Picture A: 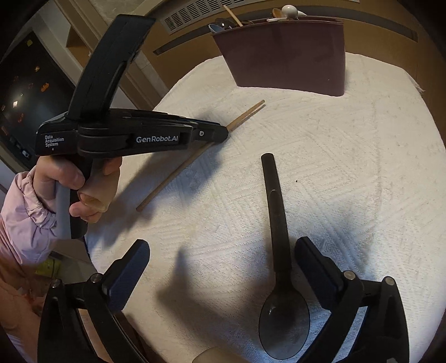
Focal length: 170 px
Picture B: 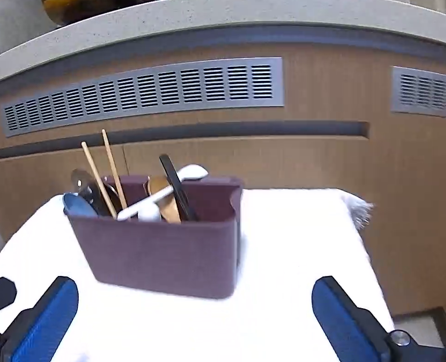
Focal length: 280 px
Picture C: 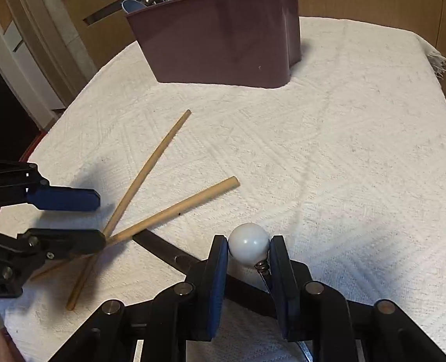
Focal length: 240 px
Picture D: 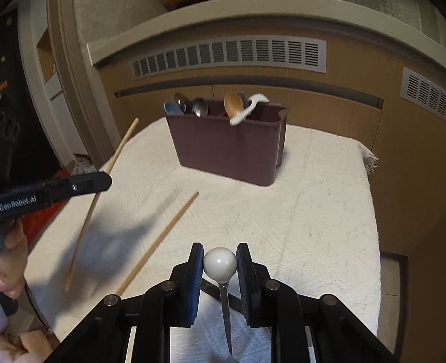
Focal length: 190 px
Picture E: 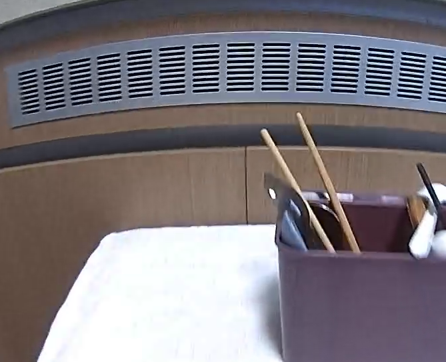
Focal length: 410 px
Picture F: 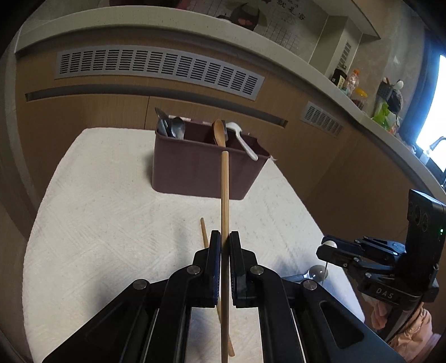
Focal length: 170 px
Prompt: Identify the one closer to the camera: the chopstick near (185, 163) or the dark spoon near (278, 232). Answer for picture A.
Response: The dark spoon

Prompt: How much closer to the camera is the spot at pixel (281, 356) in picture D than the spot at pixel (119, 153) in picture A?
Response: 0.059 m

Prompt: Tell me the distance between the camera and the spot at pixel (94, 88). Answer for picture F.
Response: 0.311 m

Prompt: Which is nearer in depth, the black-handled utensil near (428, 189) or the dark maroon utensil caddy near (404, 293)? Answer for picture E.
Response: The dark maroon utensil caddy

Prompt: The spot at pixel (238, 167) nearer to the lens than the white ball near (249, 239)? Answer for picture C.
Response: No

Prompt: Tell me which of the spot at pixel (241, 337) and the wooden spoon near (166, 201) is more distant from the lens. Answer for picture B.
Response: The wooden spoon near (166, 201)

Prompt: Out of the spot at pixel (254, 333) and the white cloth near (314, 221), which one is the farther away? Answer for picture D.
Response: The white cloth near (314, 221)

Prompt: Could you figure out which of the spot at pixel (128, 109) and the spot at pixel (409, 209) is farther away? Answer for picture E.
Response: The spot at pixel (128, 109)

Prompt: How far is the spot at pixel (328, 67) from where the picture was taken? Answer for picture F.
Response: 0.764 m

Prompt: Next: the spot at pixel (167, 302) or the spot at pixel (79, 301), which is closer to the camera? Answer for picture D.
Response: The spot at pixel (167, 302)

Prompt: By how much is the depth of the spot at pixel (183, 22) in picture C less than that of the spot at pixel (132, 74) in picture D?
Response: 0.348 m

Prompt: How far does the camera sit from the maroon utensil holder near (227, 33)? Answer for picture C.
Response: 0.187 m

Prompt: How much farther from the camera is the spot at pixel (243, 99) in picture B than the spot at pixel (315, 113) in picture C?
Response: 0.260 m

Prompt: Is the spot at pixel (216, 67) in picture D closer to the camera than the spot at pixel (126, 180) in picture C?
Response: No

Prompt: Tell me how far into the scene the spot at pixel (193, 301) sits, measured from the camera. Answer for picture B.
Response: 0.290 m

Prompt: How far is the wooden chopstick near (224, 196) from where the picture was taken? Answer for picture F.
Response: 0.130 m

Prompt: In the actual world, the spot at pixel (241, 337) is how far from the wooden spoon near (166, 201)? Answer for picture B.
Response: 0.162 m

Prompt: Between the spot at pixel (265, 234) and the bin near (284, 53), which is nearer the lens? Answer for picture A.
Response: The spot at pixel (265, 234)

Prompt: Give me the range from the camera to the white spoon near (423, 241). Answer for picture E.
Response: 0.243 m

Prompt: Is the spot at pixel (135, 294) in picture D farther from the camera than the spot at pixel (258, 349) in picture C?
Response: Yes

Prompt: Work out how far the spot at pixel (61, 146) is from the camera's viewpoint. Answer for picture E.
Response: 0.503 m

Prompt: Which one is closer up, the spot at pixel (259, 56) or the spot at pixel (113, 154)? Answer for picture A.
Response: The spot at pixel (113, 154)

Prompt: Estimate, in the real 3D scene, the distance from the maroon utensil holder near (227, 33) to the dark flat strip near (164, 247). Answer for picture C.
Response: 0.184 m

